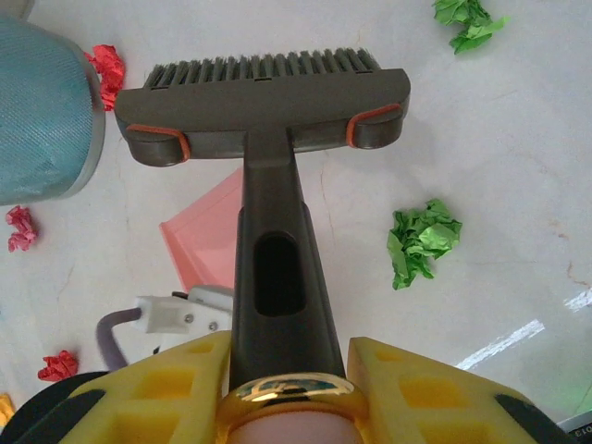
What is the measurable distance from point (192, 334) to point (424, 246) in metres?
0.179

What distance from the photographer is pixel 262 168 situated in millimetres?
122

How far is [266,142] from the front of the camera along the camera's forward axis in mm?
132

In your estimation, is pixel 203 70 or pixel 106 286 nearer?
pixel 203 70

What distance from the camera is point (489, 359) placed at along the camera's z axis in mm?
288

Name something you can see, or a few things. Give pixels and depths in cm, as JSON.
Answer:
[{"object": "dustpan", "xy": [208, 240], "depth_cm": 38.9}, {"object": "dark brush", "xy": [268, 102], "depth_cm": 15.0}]

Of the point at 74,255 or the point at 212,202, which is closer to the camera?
the point at 212,202

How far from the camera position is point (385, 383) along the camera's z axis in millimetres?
70

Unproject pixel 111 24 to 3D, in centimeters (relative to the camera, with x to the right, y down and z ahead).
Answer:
(-21.2, -22.9, 41.7)

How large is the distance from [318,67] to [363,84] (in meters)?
0.026

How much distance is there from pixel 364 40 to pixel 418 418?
306mm

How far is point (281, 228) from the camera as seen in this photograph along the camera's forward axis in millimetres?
103

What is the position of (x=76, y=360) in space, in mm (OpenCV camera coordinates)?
(-309, 196, 510)

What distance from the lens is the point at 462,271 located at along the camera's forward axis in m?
0.289

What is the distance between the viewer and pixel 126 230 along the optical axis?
1.448 ft

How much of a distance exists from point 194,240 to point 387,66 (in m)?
0.257

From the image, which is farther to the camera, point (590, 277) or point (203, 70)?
point (590, 277)

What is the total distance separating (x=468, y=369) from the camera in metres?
0.295
